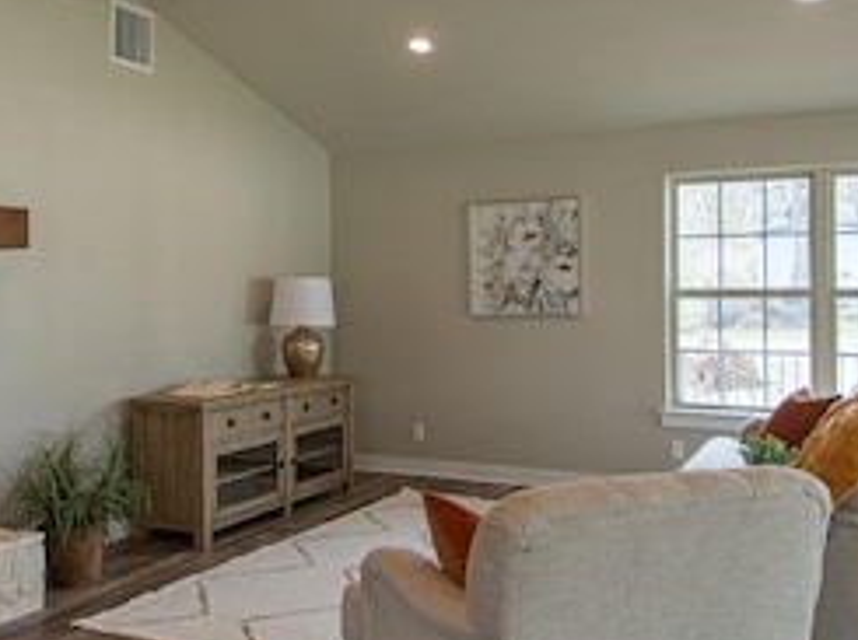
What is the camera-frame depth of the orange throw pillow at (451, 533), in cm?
240.8
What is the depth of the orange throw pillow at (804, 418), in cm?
393.2
